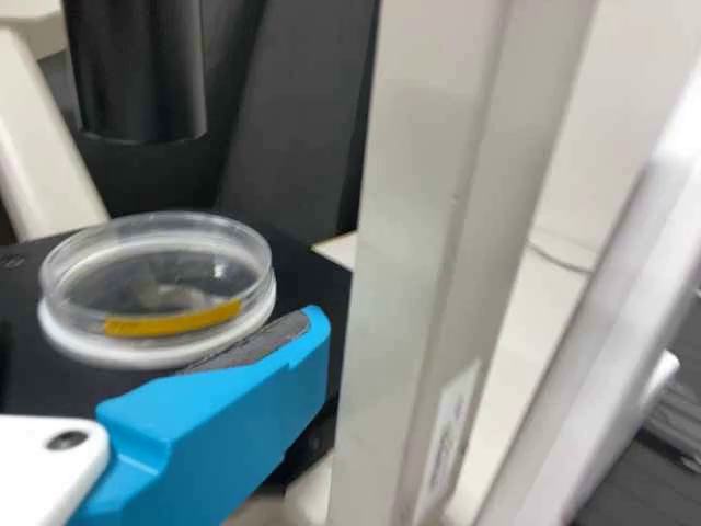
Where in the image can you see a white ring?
[122,353]

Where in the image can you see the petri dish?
[154,285]

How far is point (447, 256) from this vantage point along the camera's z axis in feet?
0.279

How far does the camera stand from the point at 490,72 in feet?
0.235
